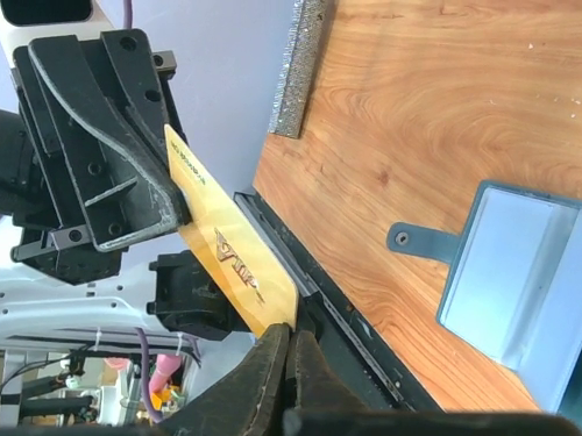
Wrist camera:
Gripper pointing at the yellow credit card at (227, 247) with under 0.93cm of offset from its axis? Yes or no? no
What forward distance along the approach axis separates the fingertips from the yellow credit card at (227, 247)? Measure in centimeters. 3.3cm
